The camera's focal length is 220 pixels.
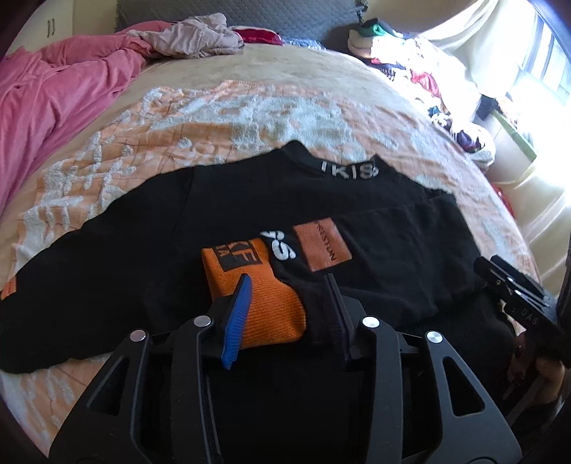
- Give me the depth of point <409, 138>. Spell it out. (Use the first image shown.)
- Forty-three centimetres.
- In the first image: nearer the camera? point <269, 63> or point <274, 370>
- Point <274, 370>.
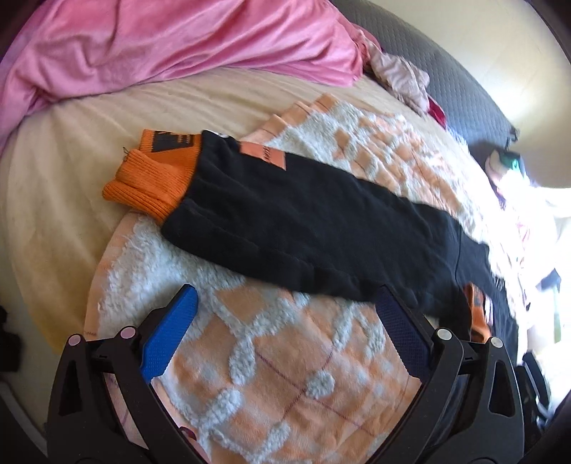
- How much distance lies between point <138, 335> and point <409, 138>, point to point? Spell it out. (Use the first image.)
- Fifty-six centimetres.
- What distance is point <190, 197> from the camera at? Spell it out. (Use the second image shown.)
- Twelve centimetres.
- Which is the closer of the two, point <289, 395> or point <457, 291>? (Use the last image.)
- Point <289, 395>.
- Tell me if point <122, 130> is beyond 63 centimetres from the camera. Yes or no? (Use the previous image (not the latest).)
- No.
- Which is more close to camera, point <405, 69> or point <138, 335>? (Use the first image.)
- Point <138, 335>.
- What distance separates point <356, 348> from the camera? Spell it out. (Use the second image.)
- Twelve centimetres.
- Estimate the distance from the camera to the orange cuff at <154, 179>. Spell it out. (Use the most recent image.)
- Eleven centimetres.
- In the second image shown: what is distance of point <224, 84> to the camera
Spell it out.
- Twenty-five centimetres.
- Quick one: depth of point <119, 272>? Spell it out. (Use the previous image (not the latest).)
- Fourteen centimetres.
